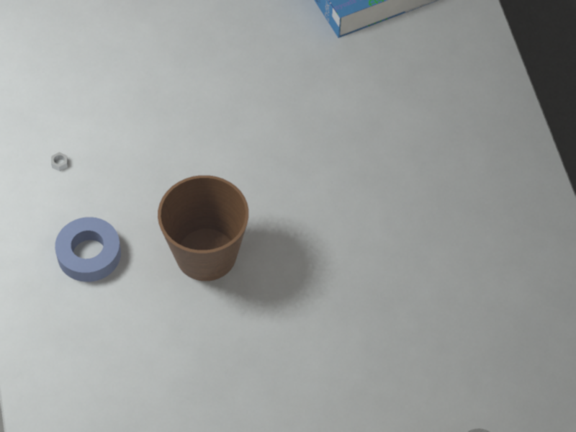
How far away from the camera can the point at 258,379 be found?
4.308 feet

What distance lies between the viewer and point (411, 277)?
1372 millimetres

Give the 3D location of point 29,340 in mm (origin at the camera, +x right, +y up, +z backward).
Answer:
(-246, -118, -1331)

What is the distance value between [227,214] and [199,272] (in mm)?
65

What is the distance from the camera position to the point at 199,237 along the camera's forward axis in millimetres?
1387

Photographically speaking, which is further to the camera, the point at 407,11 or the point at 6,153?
the point at 407,11

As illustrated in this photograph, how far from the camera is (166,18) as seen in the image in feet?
5.038

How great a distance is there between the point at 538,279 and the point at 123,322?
40.8cm

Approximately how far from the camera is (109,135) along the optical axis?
1454 mm

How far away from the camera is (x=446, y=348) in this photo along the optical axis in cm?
133.3

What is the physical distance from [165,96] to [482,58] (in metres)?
0.345

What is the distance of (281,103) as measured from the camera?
58.21 inches

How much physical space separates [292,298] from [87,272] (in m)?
0.200

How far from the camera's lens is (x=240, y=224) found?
134.1 centimetres

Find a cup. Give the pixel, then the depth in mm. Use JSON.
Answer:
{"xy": [204, 225], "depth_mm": 1388}

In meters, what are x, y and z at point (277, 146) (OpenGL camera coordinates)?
(-0.011, 0.072, -1.450)

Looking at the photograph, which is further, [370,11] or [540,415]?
[370,11]

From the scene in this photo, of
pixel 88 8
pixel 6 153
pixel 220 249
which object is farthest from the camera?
pixel 88 8
